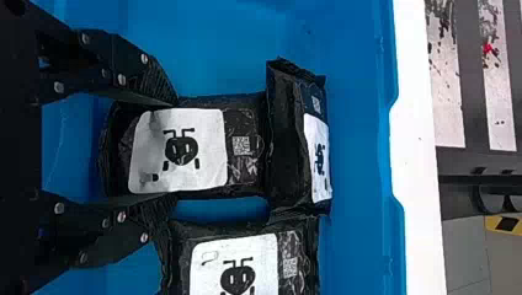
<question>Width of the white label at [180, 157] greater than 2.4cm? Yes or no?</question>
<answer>yes</answer>
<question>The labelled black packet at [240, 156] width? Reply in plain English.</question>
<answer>About 6.9cm across.</answer>
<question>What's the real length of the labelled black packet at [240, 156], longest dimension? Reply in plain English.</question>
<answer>About 10.8cm.</answer>
